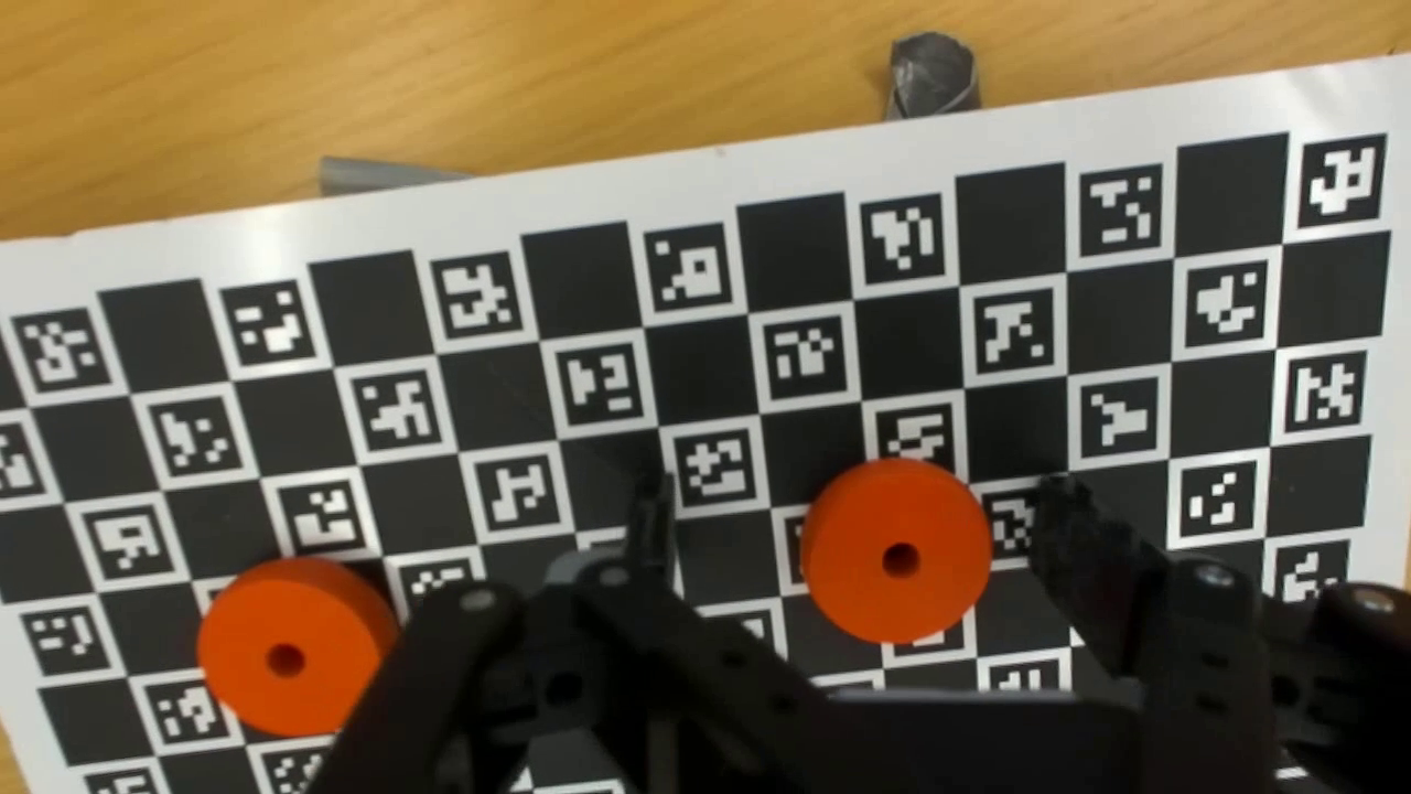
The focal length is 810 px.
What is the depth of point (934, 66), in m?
0.155
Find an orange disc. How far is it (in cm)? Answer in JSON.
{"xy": [894, 555], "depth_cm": 16.1}
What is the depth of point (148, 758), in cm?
17.8
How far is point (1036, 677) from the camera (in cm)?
17.5
